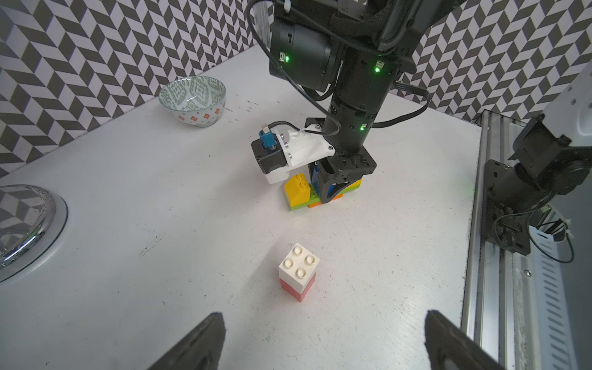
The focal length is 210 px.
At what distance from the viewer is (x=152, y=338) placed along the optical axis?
8.86 inches

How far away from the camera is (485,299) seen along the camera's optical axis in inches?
10.94

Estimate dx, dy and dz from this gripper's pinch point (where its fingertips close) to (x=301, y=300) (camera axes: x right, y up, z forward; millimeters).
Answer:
(-13, -69, 158)

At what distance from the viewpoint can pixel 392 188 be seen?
1.223 ft

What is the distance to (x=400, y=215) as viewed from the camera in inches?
13.47

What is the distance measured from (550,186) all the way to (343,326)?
333 mm

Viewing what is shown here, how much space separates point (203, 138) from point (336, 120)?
294 millimetres

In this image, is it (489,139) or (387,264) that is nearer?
(387,264)

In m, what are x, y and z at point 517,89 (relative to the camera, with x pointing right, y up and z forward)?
(0.485, 0.240, 0.489)

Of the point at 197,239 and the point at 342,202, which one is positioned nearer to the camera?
the point at 197,239

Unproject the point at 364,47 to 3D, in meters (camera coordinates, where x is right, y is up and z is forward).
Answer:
(0.046, 0.120, 0.178)

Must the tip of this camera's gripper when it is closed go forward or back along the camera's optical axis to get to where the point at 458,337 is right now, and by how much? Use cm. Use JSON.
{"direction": "back", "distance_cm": 2.6}

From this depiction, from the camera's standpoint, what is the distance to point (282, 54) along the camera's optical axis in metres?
0.19

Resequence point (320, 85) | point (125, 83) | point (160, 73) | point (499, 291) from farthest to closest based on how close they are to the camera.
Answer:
point (160, 73), point (125, 83), point (499, 291), point (320, 85)

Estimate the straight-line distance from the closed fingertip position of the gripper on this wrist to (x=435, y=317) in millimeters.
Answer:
50

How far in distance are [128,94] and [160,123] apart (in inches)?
3.76

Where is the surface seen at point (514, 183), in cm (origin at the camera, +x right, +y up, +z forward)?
(31.3, 2.0, 32.0)

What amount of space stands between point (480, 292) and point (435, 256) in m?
0.07

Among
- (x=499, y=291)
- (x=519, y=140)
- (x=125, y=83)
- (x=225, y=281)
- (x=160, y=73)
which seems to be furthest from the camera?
(x=160, y=73)

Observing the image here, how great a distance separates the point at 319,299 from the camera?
0.859 feet

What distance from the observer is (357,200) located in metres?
0.35

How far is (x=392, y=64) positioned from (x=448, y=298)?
27.8 cm

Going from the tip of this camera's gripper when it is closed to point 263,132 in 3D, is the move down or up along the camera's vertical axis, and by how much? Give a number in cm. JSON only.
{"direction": "up", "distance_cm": 11.9}

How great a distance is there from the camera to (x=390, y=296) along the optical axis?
27.1 centimetres

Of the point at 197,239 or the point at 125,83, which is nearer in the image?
the point at 197,239

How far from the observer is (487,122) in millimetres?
512

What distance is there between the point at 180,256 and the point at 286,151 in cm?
19.4
